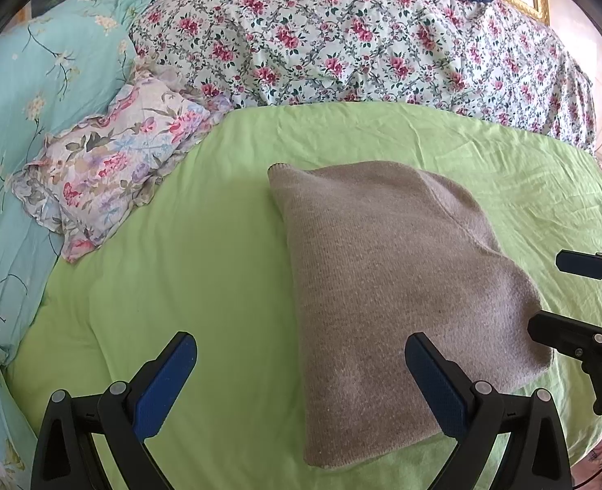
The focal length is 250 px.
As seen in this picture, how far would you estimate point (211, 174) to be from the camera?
406 mm

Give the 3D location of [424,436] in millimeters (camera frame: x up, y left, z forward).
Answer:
(-136, -90, 127)

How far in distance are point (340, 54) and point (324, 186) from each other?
13.55 inches

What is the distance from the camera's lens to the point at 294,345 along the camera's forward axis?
0.223m

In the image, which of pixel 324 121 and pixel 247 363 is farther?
pixel 324 121

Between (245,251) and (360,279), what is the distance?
0.165 meters

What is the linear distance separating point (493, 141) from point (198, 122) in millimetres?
680

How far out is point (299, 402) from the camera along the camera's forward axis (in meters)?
0.187

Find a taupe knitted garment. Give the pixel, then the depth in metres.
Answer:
(396, 296), 0.177 metres

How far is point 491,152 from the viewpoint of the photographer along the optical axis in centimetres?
39.9

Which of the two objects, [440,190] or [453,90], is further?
[453,90]

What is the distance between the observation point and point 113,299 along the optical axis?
266 mm

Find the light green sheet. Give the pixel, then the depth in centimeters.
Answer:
(191, 240), 32.6 centimeters

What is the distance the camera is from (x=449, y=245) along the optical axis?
20.8cm

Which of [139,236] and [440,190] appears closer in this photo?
[440,190]

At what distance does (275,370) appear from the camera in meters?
0.209

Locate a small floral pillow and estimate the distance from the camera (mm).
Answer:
(109,166), 338 mm

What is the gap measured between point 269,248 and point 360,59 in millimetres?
433

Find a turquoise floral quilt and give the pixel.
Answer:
(32,89)

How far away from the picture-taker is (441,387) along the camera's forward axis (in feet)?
0.227

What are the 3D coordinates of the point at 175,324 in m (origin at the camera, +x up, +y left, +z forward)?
(-0.086, 0.141, 0.247)
